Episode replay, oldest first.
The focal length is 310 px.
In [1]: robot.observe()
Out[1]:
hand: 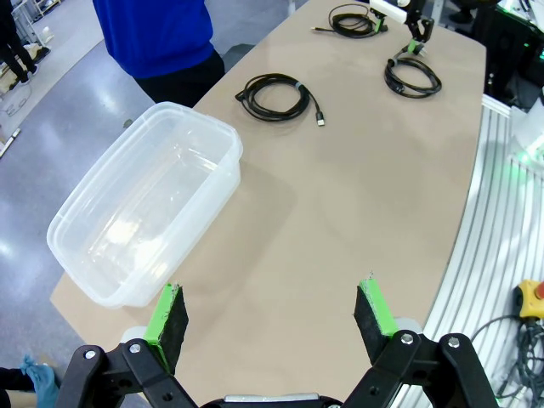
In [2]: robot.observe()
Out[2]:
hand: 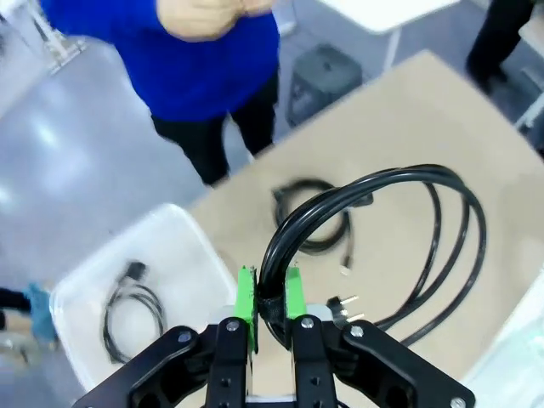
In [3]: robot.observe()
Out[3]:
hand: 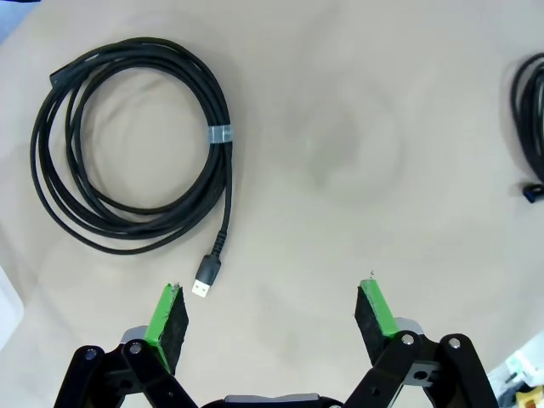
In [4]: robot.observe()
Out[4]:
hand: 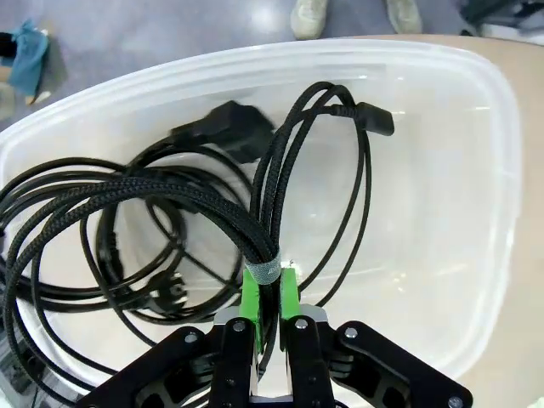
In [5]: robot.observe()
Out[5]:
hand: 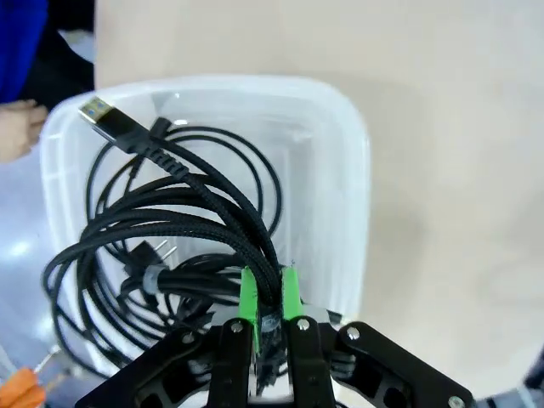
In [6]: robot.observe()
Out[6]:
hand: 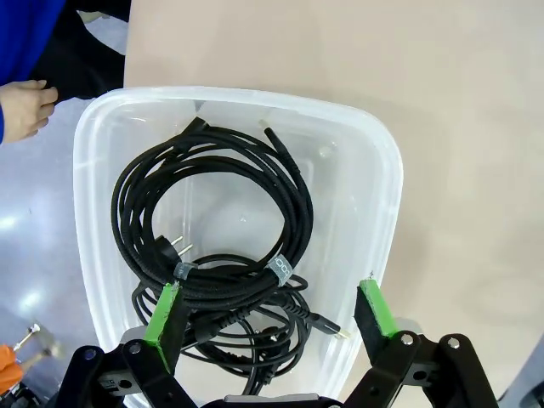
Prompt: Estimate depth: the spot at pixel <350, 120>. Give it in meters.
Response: about 0.16 m

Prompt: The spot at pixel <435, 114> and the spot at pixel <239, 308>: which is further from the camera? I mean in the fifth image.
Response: the spot at pixel <435, 114>

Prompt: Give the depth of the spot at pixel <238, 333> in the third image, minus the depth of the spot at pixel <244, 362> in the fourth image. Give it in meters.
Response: 0.16 m

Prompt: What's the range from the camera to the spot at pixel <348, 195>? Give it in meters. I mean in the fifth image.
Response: about 0.16 m

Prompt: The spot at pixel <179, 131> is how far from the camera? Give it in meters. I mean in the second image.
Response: about 0.85 m

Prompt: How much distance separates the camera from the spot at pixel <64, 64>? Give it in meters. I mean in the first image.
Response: about 2.64 m

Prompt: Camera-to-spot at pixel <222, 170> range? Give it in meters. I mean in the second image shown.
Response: about 1.21 m

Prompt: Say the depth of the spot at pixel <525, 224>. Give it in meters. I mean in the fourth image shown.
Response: about 0.25 m

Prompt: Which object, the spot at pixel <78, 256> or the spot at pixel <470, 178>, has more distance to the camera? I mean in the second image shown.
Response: the spot at pixel <78, 256>

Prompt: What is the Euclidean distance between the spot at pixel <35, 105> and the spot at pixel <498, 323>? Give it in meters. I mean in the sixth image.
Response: about 0.72 m

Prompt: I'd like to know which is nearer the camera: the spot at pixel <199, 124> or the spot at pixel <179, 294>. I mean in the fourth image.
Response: the spot at pixel <199, 124>

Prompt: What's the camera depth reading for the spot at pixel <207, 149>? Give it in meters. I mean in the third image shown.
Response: about 0.20 m

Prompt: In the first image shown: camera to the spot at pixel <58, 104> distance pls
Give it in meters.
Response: about 2.28 m

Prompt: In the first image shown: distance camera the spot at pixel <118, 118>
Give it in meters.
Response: about 2.01 m

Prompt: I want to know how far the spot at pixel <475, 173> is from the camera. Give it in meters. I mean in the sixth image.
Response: about 0.26 m

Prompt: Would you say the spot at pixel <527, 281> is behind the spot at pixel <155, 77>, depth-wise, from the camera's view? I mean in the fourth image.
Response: yes

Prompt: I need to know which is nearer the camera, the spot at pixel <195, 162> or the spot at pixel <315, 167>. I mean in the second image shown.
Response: the spot at pixel <315, 167>

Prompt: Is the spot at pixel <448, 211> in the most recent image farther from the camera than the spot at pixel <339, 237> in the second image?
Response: no

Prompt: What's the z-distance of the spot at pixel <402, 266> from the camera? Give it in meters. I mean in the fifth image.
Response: about 0.29 m

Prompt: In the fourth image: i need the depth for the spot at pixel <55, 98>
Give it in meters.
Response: about 1.09 m

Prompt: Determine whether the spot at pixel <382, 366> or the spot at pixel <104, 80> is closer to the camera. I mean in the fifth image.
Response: the spot at pixel <382, 366>

